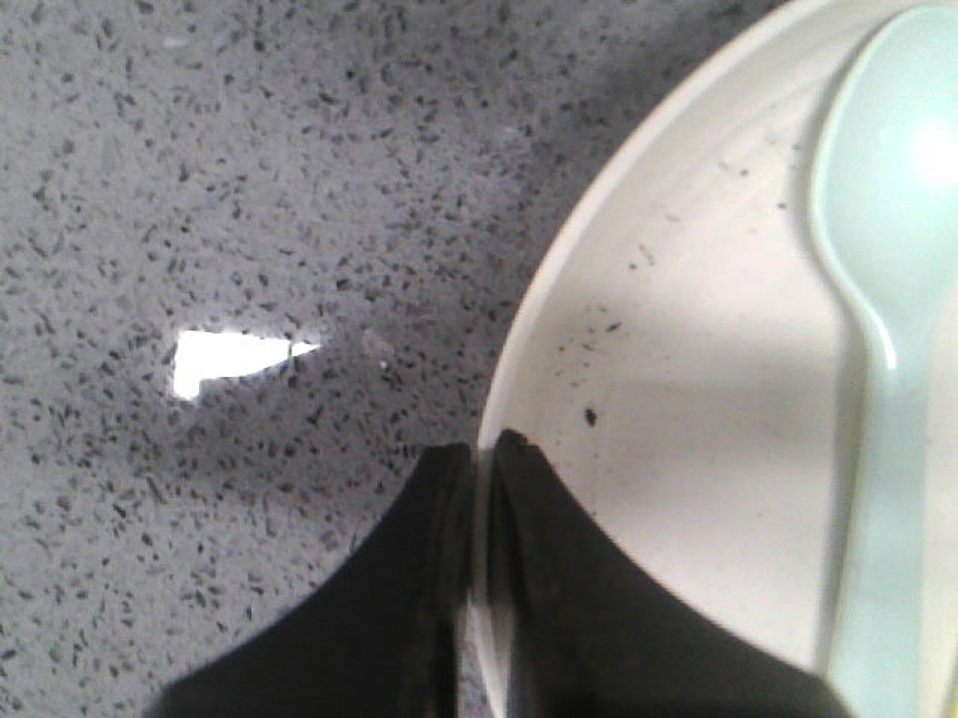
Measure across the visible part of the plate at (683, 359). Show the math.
Actual span ≈ 6.6 cm
Opposite edges: (531, 285), (857, 335)
Span in pixels = sqrt((857 - 531)^2 + (335 - 285)^2) = 330 px
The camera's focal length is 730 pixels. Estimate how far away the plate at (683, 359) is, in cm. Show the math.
Depth = focal length * actual span / span in pixels = 730 * 6.6 / 330 = 14.6 cm
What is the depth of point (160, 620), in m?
0.151
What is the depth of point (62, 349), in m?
0.142
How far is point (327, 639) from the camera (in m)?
0.067
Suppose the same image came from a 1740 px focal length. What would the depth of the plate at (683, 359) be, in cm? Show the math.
Depth = focal length * actual span / span in pixels = 1740 * 6.6 / 330 = 34.8 cm
